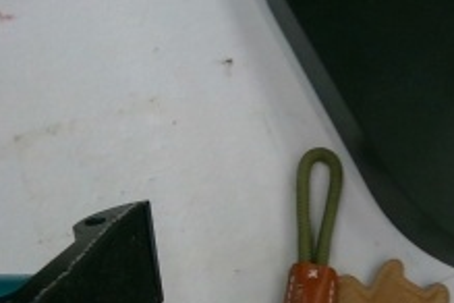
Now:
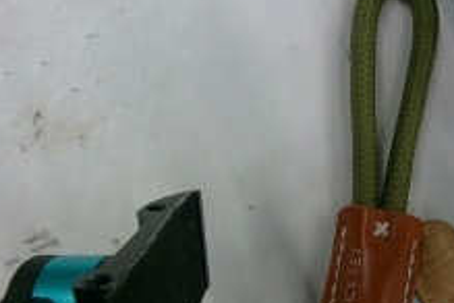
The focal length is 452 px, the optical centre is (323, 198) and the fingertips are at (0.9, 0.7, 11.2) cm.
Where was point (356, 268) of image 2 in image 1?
[299, 295]
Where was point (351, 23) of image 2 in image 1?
[296, 173]
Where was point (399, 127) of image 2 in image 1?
[322, 222]
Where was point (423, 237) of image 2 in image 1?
[339, 283]
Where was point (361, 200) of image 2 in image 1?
[302, 260]
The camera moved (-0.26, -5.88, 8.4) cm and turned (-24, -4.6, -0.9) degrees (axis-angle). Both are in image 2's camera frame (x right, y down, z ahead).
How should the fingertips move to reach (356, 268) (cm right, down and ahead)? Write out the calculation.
Match in image 1: (299, 295)
Lens distortion: small
With the camera's turn undone = (299, 295) rotated by (24, 4.6, 0.9) degrees = (336, 103)
Shift in y = 103 - 268 = -165 px
Pixels from centre = 103 - 198 = -95 px
Depth = (focal length * move down - pixels from centre * move ahead) / shift = (452 * (-5.88) - (-95) * 8.4) / (-165) = (-2657.76 - (-798)) / (-165) = -1859.76 / (-165) = 11.3 cm
Right of the camera = (x - centre x) * depth / focal length = (356 - 323) * 11.3 / 452 = 0.8 cm
Down from the camera = (y - centre y) * depth / focal length = (268 - 198) * 11.3 / 452 = 1.8 cm
From the fingertips = (right, down, depth) - fingertips = (0.8, 1.8, 11.3) - (0.9, 0.7, 11.2) = (-0.1, 1.1, 0.1) cm
Between the fingers? maybe
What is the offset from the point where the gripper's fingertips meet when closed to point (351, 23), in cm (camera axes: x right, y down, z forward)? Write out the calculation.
Match in image 1: (296, 173)
Lens distortion: small
With the camera's turn undone = (296, 173) rotated by (24, 4.6, 0.9) degrees = (334, -34)
Shift in y = -34 - 23 = -57 px
Pixels from centre = -34 - 198 = -232 px
Depth = (focal length * move down - pixels from centre * move ahead) / shift = (452 * (-5.88) - (-232) * 8.4) / (-57) = (-2657.76 - (-1948.8)) / (-57) = -708.96 / (-57) = 12.4 cm
Right of the camera = (x - centre x) * depth / focal length = (351 - 323) * 12.4 / 452 = 0.8 cm
Down from the camera = (y - centre y) * depth / focal length = (23 - 198) * 12.4 / 452 = -4.8 cm
From the fingertips = (right, down, depth) - fingertips = (0.8, -4.8, 12.4) - (0.9, 0.7, 11.2) = (-0.1, -5.5, 1.2) cm
Between the fingers? no
